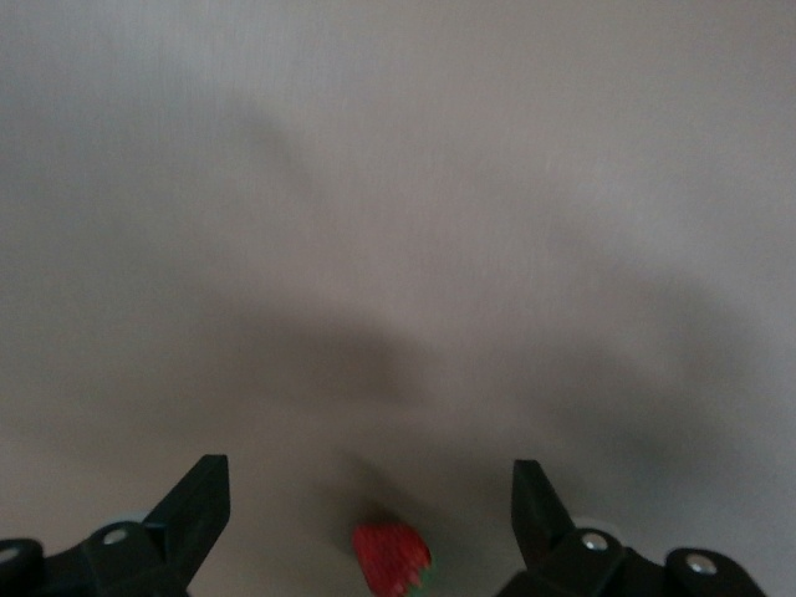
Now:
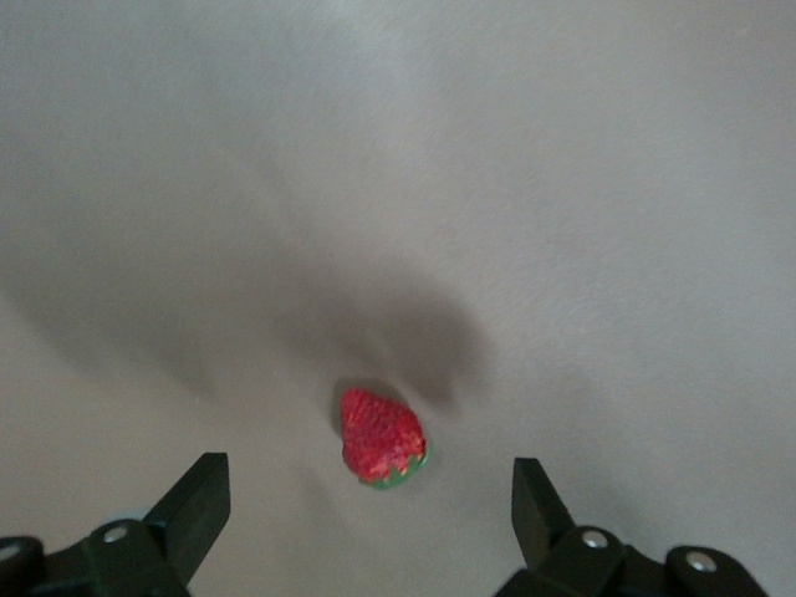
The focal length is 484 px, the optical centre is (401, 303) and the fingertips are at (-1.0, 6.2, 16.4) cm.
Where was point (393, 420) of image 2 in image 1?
[395, 545]
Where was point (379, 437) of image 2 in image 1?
[389, 564]
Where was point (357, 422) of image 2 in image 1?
[369, 557]
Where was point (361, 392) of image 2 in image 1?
[364, 527]
